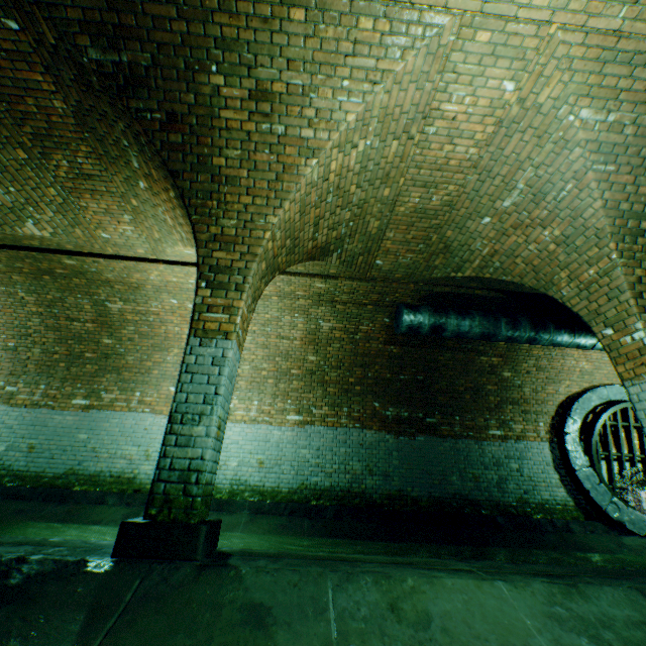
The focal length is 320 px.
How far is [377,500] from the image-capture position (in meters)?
7.18

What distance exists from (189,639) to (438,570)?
1.86 meters

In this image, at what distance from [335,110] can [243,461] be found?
22.7ft

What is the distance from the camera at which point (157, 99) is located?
3.33 m

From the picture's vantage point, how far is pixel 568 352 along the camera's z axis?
8.20 meters

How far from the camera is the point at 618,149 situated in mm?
3551

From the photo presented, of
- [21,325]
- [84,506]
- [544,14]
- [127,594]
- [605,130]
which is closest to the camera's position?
[127,594]

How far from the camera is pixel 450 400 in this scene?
8219 mm

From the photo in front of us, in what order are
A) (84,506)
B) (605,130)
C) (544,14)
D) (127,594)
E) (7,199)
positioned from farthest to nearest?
1. (84,506)
2. (7,199)
3. (605,130)
4. (544,14)
5. (127,594)

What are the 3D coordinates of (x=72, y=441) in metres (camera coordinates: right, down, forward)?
(-5.59, 2.64, 7.20)

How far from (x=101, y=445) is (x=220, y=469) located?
2.72 m

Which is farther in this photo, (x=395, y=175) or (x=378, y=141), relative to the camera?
(x=395, y=175)

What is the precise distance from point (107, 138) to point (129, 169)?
41 centimetres

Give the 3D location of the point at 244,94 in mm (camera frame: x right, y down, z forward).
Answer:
(-802, -2343, 3311)

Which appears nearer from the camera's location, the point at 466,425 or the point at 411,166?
the point at 411,166

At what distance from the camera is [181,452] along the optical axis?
2.76 metres

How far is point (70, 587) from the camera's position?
202cm

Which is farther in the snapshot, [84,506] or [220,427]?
[84,506]

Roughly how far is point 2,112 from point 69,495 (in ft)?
22.4

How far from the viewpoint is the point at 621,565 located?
18.7ft

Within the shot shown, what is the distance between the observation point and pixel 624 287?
3826 mm

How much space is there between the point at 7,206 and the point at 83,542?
16.4 ft

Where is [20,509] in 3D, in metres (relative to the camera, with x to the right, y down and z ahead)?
(-5.82, 3.59, 6.22)
